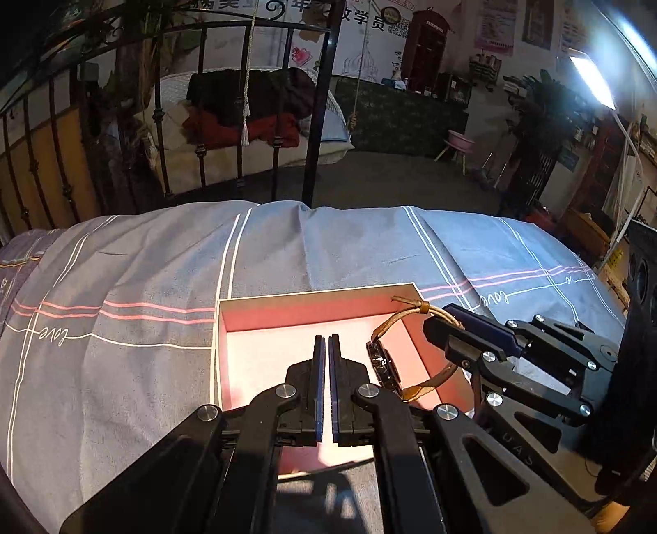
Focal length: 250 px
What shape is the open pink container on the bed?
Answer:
It is rectangular, with straight low sides.
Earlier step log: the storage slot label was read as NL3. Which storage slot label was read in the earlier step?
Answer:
NL3
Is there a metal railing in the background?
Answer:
Yes, a dark one.
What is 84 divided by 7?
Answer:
It's 12.
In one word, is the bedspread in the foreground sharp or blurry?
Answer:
Sharp
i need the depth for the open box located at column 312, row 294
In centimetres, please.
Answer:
around 22.7 centimeters
